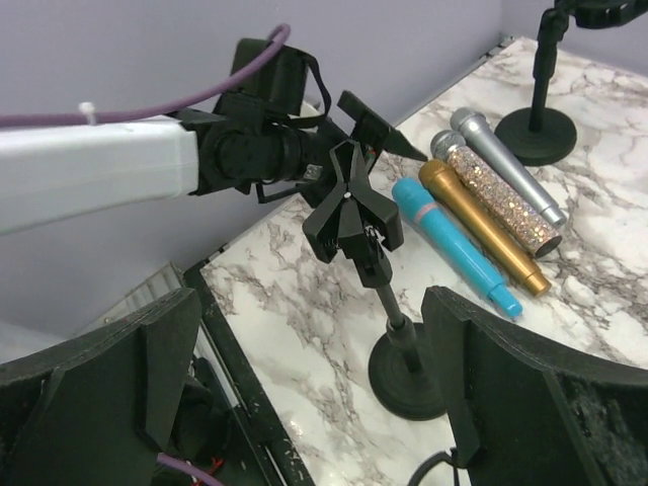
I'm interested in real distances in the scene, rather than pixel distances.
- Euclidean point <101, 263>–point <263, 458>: 368 mm
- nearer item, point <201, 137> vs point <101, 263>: Point <201, 137>
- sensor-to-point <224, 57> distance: 502 mm
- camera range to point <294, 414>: 471 mm
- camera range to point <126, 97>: 469 mm
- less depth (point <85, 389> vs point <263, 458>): Point <85, 389>
